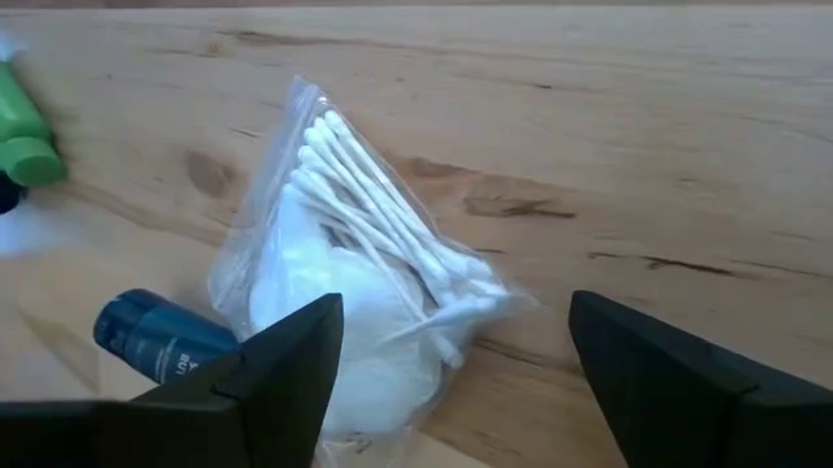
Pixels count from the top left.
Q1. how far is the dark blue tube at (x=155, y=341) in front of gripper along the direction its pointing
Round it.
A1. 4 cm more.

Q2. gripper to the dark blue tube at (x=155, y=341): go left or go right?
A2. Left, judging by the image.

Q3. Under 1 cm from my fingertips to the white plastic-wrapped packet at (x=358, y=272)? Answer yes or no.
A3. No.

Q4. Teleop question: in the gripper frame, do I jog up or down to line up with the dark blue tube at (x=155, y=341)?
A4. It's down in the gripper's frame.

